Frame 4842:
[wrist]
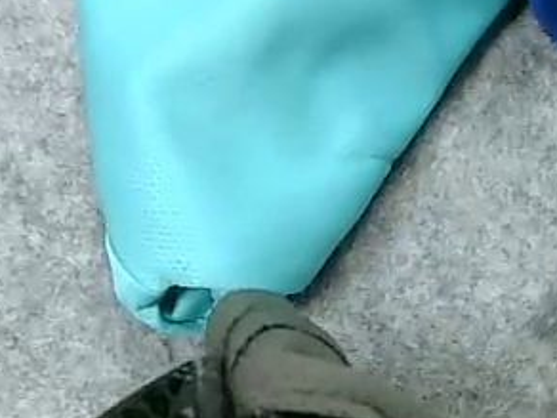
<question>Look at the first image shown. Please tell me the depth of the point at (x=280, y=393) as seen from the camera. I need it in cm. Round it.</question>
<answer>12</answer>
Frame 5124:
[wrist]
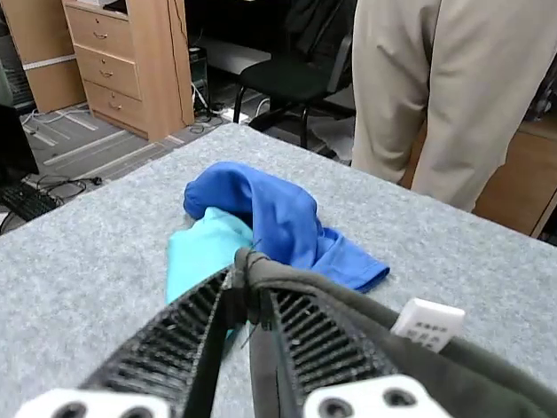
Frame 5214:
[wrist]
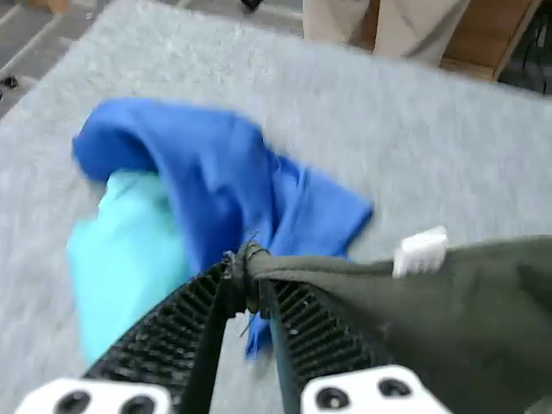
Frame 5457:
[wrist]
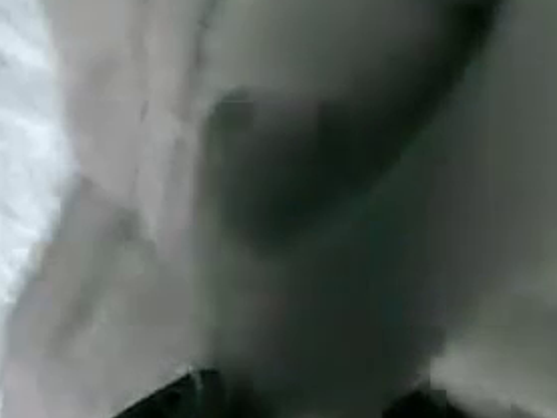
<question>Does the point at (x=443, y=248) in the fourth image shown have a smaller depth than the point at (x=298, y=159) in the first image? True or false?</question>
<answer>true</answer>
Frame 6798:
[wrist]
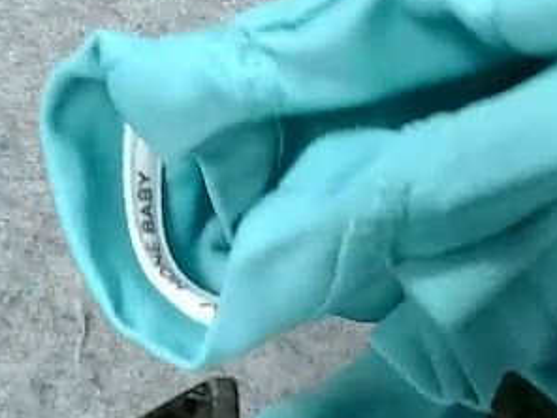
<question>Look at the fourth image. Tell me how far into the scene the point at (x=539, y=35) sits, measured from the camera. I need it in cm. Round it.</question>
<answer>12</answer>
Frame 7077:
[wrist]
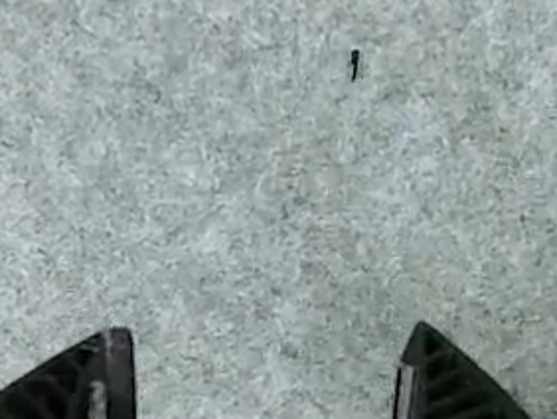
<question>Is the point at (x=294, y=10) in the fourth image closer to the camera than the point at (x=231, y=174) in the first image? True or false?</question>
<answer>true</answer>
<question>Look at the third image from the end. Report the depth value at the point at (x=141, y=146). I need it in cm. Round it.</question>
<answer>13</answer>
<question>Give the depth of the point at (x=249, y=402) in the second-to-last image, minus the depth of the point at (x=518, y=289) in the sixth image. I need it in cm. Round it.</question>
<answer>8</answer>
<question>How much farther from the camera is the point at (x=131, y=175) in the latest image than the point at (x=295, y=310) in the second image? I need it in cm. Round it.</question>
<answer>11</answer>
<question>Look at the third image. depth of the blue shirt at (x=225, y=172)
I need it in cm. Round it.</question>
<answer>29</answer>
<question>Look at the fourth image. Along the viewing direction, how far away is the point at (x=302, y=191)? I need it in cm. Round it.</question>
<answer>13</answer>
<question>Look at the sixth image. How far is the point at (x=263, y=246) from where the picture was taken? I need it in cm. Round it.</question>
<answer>22</answer>
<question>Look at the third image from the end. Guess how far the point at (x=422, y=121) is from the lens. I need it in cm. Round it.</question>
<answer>13</answer>
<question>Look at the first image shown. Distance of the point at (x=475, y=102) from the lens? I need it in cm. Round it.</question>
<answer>19</answer>
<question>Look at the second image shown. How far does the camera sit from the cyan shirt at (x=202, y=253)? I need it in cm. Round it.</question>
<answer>41</answer>
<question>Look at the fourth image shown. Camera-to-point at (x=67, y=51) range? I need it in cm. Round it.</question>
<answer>13</answer>
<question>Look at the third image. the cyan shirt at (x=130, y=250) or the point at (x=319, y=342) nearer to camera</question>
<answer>point at (x=319, y=342)</answer>
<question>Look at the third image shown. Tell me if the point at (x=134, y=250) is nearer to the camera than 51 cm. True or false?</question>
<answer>true</answer>
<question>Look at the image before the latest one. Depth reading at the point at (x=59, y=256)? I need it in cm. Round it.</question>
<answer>32</answer>
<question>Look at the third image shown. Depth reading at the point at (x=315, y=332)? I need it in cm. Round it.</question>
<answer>9</answer>
